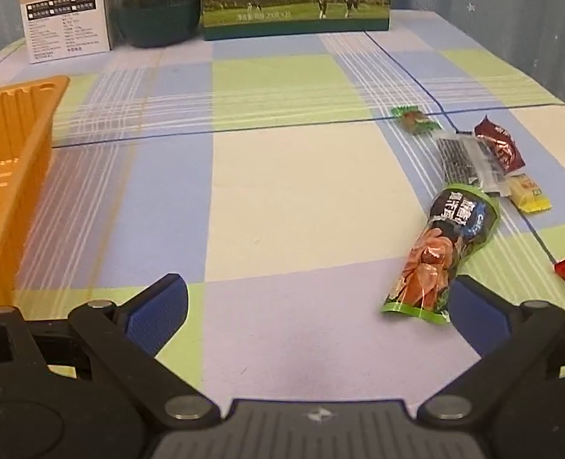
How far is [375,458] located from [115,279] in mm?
231

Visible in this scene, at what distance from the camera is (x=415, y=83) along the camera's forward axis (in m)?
0.447

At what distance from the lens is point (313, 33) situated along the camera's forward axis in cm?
58.3

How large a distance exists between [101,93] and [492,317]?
46.5 centimetres

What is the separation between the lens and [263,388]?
0.662ft

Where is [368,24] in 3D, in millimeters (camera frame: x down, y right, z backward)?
(-292, 120, -581)

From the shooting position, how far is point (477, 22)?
783 millimetres

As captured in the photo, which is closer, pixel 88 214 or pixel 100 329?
pixel 100 329

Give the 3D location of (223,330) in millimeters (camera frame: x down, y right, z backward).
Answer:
(53, -31, -228)

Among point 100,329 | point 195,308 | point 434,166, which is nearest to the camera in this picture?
point 100,329

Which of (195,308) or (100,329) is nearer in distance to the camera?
(100,329)

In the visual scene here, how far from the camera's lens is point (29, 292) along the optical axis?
0.802 ft

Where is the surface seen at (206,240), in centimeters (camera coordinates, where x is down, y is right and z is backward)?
(0.7, -4.8, -28.0)

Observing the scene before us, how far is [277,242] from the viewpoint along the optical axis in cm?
27.8

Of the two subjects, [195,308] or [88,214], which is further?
[88,214]

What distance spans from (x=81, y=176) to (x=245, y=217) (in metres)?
0.149

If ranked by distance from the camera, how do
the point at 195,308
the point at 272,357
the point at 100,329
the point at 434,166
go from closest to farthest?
the point at 100,329 → the point at 272,357 → the point at 195,308 → the point at 434,166

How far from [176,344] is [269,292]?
6.0cm

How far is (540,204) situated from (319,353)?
0.197 metres

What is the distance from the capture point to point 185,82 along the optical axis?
0.463 m

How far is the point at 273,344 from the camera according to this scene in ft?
0.724

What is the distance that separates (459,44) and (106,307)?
1.981ft

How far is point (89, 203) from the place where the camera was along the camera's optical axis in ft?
1.017
